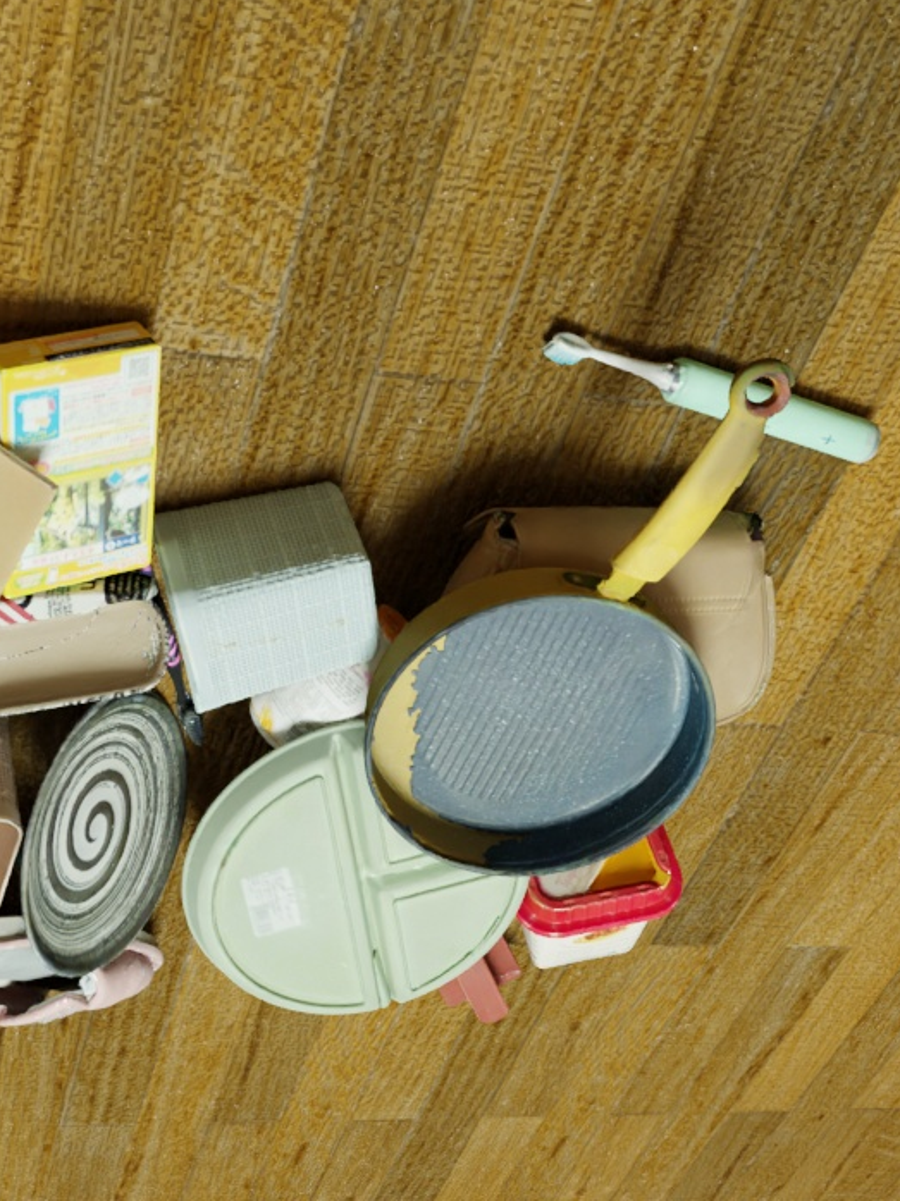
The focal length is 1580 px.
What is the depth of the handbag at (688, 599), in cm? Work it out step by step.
Opposite edges: (472, 518), (773, 667)
Real size ≈ 20.1 cm
Size in the image = √((773 - 472)² + (667 - 518)²) = 336 px
Distance = focal length × real size / size in the image = 1580 × 20.1 / 336 = 94.5 cm
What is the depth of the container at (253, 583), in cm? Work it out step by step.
Opposite edges: (168, 615), (368, 560)
Real size ≈ 11.7 cm
Size in the image = √((368 - 168)² + (615 - 560)²) = 207 px
Distance = focal length × real size / size in the image = 1580 × 11.7 / 207 = 89.3 cm
